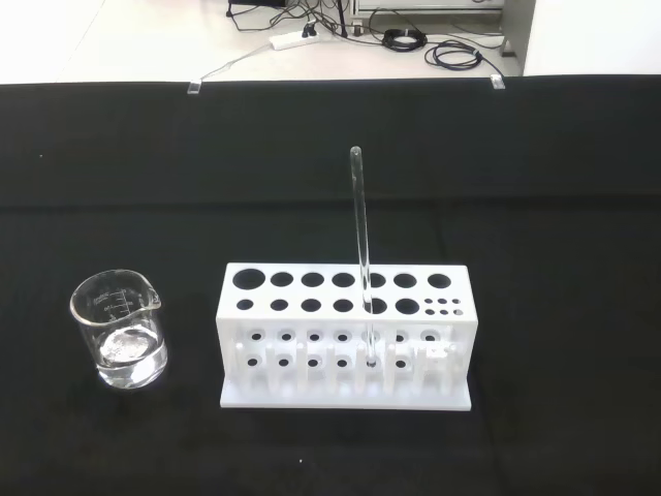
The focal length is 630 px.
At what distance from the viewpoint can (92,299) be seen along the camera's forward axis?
57.3cm

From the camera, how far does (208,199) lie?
0.82 metres

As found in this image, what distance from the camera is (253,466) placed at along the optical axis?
1.772 ft

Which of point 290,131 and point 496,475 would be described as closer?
point 496,475

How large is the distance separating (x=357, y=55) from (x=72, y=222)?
2.08m

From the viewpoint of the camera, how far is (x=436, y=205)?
0.81 m

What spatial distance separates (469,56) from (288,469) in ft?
7.89

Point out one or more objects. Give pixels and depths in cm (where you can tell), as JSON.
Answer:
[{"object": "small glass beaker", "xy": [118, 328]}, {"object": "white test tube rack", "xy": [346, 341], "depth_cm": 57.3}, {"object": "glass rod", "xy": [360, 258]}]

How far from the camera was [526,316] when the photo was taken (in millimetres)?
669

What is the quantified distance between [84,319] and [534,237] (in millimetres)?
512

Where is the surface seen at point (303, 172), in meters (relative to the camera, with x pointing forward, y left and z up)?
(0.866, 0.042, 0.105)

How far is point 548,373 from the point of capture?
614 millimetres

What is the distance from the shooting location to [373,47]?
2716 mm

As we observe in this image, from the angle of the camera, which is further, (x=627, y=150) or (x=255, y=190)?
(x=627, y=150)

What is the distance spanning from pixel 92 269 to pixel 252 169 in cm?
25.5

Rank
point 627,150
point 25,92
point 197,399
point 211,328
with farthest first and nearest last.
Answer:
point 25,92 > point 627,150 > point 211,328 > point 197,399

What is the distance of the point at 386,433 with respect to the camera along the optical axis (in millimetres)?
564

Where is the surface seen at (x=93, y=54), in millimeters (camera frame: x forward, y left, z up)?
(2636, 993, 805)
